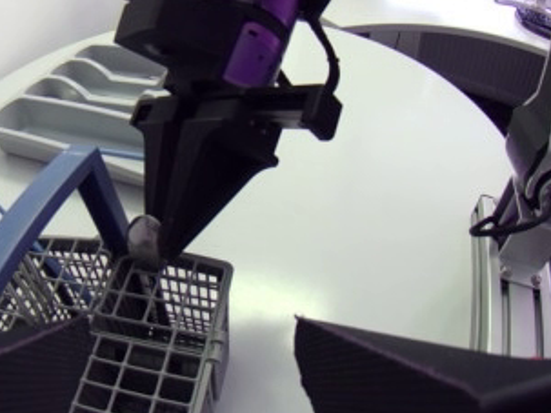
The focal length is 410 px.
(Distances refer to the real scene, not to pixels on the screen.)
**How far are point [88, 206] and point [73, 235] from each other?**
9.3 inches

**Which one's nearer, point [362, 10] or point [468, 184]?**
point [468, 184]

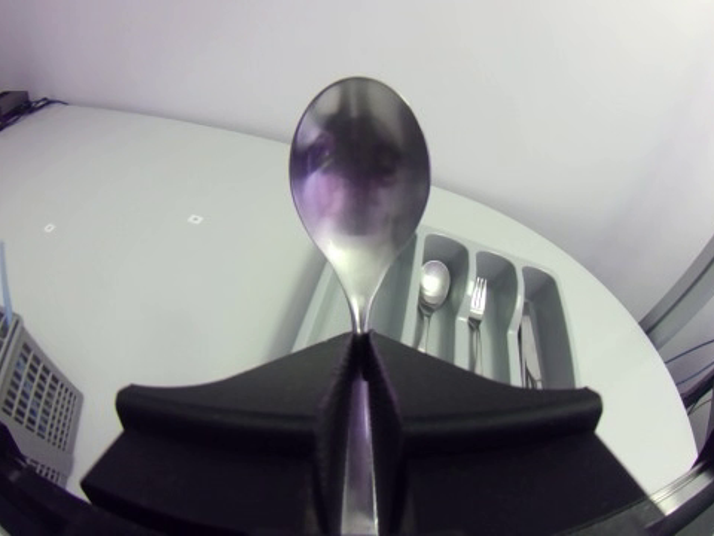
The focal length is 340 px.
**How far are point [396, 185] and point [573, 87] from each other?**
22.0 inches

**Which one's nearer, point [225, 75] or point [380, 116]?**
point [380, 116]

